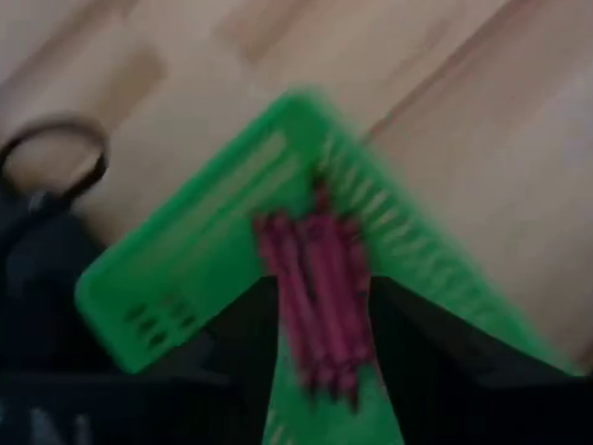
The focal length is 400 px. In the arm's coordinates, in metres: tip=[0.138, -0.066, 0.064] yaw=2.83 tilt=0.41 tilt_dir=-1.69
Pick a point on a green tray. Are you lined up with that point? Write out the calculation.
Green tray: at (214, 235)
Going straight down, the gripper lands at: (326, 277)
Offset right in the picture ~ -0.050 m
Offset up in the picture ~ 0.019 m
Picture right, in the arm's axes = (cos(yaw), sin(yaw)) = (cos(2.83), sin(2.83)) = (-0.952, 0.307)
Picture up, in the arm's axes = (-sin(yaw), cos(yaw)) = (-0.307, -0.952)
Move = offset right * picture right + offset up * picture up = -0.050 * (-0.952, 0.307) + 0.019 * (-0.307, -0.952) = (0.042, -0.033) m
New position = tip + move = (0.138, -0.066) + (0.042, -0.033) = (0.180, -0.099) m
Length of the move = sqrt(0.042**2 + (-0.033)**2) = 0.053 m
Lined up (within 0.02 m)? 0.053 >= 0.02, so no
